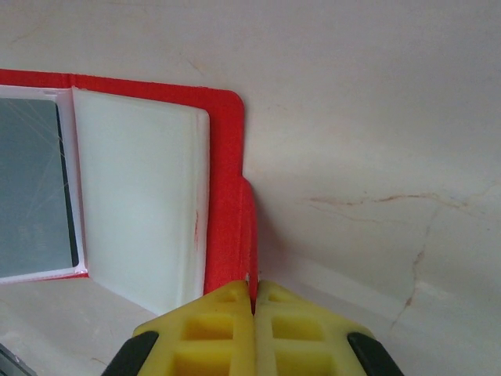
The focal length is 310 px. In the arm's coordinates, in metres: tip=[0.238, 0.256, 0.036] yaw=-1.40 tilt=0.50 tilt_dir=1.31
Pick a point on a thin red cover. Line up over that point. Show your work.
Thin red cover: at (232, 235)
Spot straight below the gripper: (281, 263)
Offset right in the picture: about -0.021 m
Offset up in the picture: about 0.008 m
Picture right, in the arm's axes = (cos(yaw), sin(yaw)) = (cos(-1.40), sin(-1.40)) = (0.170, -0.985)
Picture up, in the arm's axes = (-sin(yaw), cos(yaw)) = (0.985, 0.170)
Move = offset right * picture right + offset up * picture up = -0.021 * (0.170, -0.985) + 0.008 * (0.985, 0.170) = (0.004, 0.022) m
Goal = tip + move = (0.238, 0.256) + (0.004, 0.022) = (0.242, 0.278) m
Distance to move = sqrt(0.004^2 + 0.022^2) = 0.022 m
Lined up before the move (within 0.02 m)? 0.022 >= 0.02, so no
